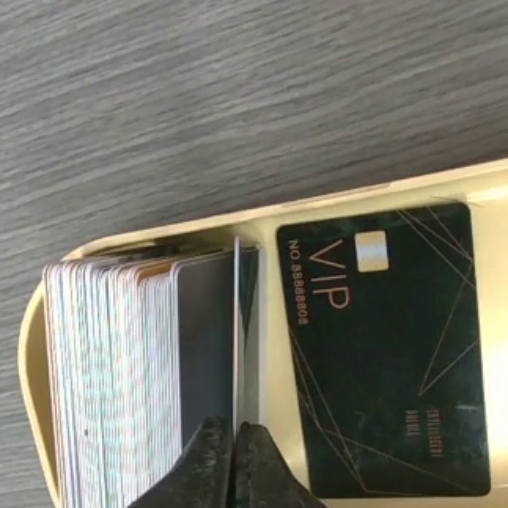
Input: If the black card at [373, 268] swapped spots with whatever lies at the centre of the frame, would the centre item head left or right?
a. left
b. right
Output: b.
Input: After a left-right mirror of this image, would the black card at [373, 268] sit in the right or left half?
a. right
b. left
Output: b.
